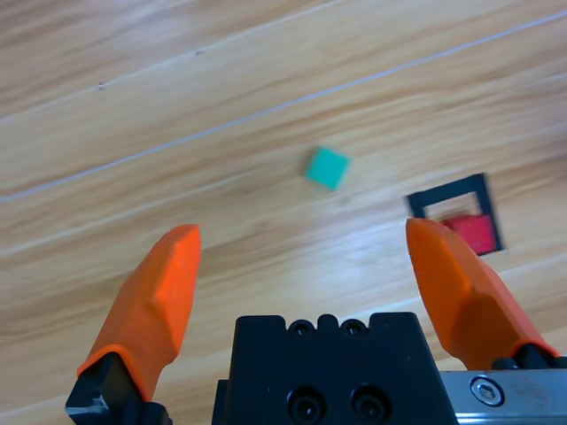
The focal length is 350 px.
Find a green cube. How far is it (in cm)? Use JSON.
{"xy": [330, 164], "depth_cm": 40.0}
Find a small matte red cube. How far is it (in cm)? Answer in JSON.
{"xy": [473, 227], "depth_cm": 40.0}
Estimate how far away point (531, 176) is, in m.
0.427
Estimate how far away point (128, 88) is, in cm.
44.5
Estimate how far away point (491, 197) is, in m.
0.432
